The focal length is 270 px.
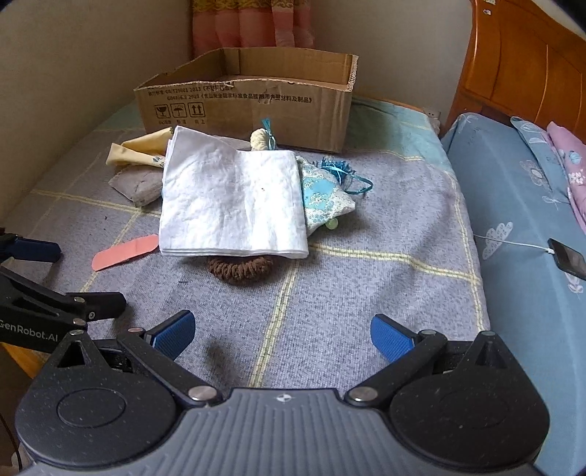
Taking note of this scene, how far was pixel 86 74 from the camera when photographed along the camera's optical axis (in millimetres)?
308

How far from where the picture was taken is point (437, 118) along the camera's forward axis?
0.97m

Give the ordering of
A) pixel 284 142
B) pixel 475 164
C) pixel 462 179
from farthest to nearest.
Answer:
pixel 462 179
pixel 475 164
pixel 284 142

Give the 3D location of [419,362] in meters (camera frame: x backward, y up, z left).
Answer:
(-0.069, -0.033, -0.039)

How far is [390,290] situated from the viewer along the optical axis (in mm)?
175

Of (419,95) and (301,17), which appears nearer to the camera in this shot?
(301,17)

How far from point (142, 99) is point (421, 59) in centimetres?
107.4

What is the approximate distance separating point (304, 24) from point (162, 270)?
2.789 ft

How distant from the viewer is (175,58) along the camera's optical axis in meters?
0.55

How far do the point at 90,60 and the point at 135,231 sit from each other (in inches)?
15.91

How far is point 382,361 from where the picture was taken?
0.14 metres

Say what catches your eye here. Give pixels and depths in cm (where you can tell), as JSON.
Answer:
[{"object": "blue patterned pouch", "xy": [326, 198], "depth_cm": 20.2}, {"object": "cardboard box", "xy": [249, 103], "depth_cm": 24.7}, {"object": "phone", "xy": [570, 258]}, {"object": "blue sheet", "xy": [520, 220]}]

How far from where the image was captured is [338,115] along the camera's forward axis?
0.782ft

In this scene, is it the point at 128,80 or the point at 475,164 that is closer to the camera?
the point at 128,80

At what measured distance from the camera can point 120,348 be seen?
76 mm

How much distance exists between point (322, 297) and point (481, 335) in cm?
11.0

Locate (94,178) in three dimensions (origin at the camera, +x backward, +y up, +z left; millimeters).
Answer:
(-264, 89, 232)

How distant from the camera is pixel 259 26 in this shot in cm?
54.6
